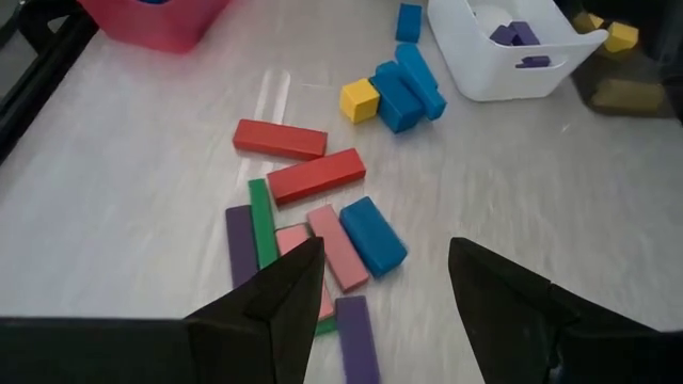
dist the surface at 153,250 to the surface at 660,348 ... 32.4 centimeters
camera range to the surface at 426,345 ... 27.3 centimeters
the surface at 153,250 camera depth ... 29.3 centimeters
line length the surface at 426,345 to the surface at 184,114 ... 32.5 centimeters
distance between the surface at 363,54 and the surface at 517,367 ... 41.7 centimeters
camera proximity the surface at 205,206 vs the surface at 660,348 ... The surface at 660,348
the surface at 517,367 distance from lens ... 6.9 centimeters
